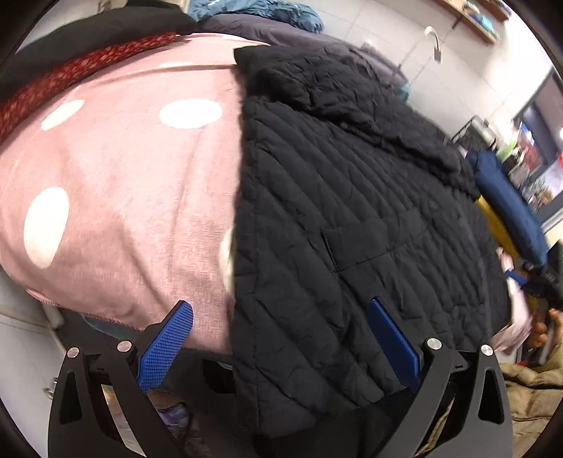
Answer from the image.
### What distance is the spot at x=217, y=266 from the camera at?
It's roughly 13.2 cm from the lens.

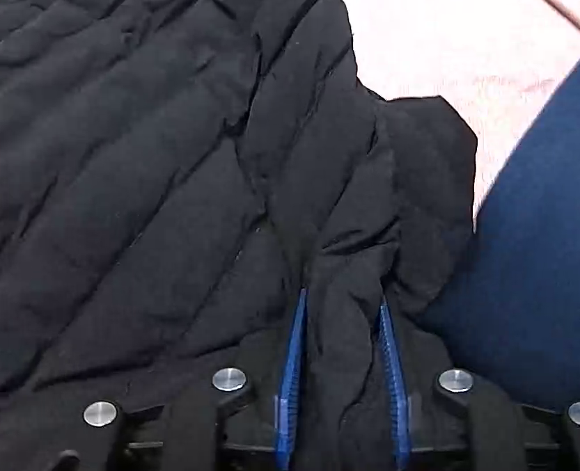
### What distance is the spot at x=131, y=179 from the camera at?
It's roughly 13.6 cm from the lens.

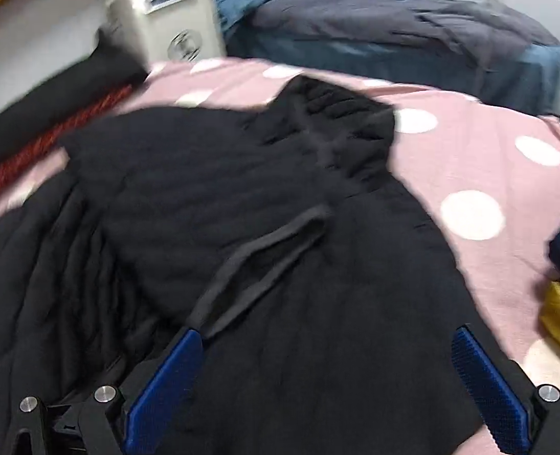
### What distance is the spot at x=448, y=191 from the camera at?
It's roughly 32.0 cm from the lens.

